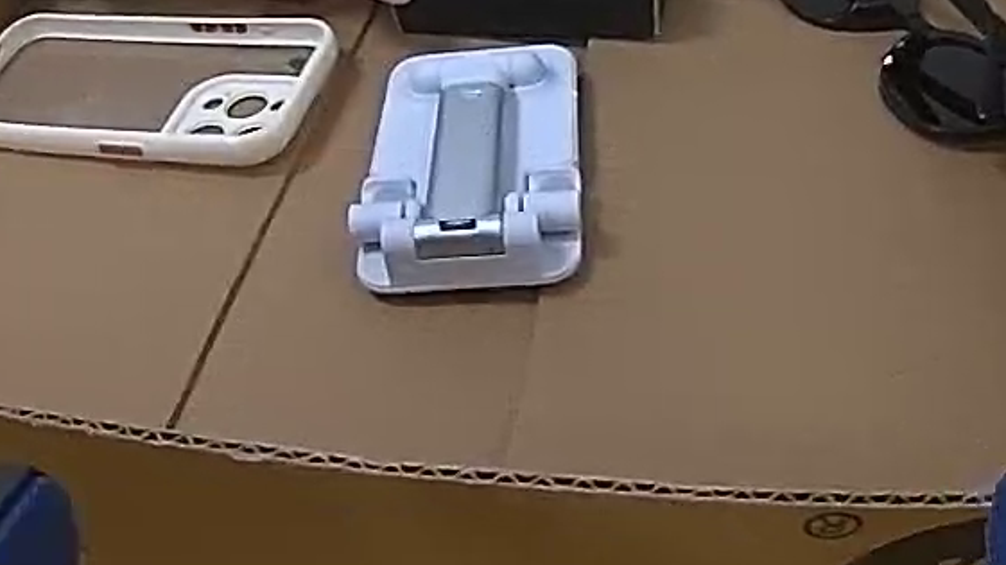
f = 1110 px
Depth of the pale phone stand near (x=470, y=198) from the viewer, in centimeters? Around 31.2 cm.
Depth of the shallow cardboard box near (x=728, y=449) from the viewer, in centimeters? Around 26.5 cm.
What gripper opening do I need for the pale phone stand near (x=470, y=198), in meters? Around 0.064 m.
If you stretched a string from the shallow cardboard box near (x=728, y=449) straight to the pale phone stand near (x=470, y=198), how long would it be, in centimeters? Around 10.1 cm.
